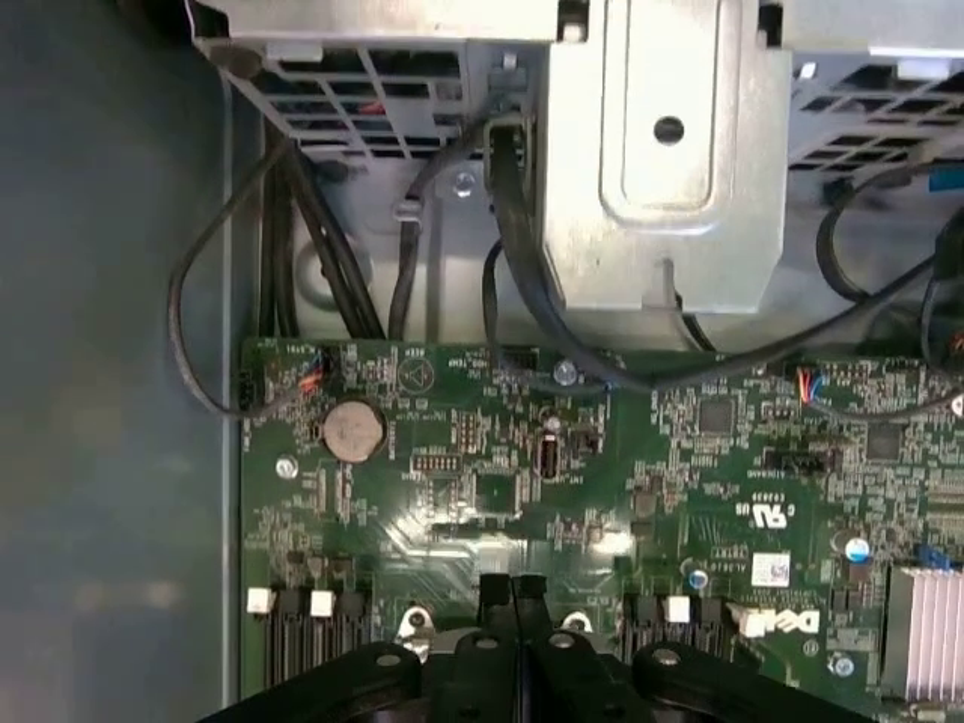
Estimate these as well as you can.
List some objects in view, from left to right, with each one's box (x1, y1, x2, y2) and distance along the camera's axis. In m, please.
perforated metal drive cage: [188, 0, 964, 315]; 0.117 m
green circuit board: [241, 339, 964, 720]; 0.205 m
black cable: [267, 169, 300, 339]; 0.214 m
metal screw: [276, 455, 298, 479]; 0.204 m
black cable: [286, 154, 369, 339]; 0.204 m
black cable: [387, 117, 488, 340]; 0.180 m
metal screw: [453, 172, 476, 199]; 0.209 m
black cable: [482, 241, 607, 396]; 0.201 m
black cable: [491, 130, 934, 393]; 0.131 m
metal screw: [553, 358, 578, 387]; 0.201 m
metal screw: [652, 649, 681, 666]; 0.106 m
black cable: [675, 294, 717, 352]; 0.205 m
black cable: [816, 161, 964, 303]; 0.187 m
metal screw: [830, 655, 856, 678]; 0.206 m
silver heat sink: [881, 568, 964, 702]; 0.197 m

